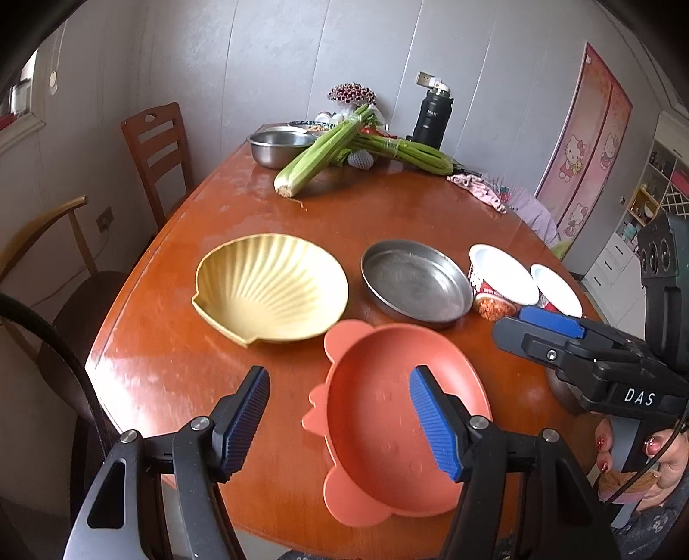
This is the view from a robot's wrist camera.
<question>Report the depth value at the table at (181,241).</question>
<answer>30.2 centimetres, roughly.</answer>
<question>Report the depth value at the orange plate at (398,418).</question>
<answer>19.1 centimetres, roughly.</answer>
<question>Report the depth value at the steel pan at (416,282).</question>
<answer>31.8 centimetres, roughly.</answer>
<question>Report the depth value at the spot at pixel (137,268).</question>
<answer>25.6 centimetres, roughly.</answer>
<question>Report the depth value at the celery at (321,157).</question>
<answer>41.4 centimetres, roughly.</answer>
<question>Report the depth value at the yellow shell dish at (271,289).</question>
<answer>26.2 centimetres, roughly.</answer>
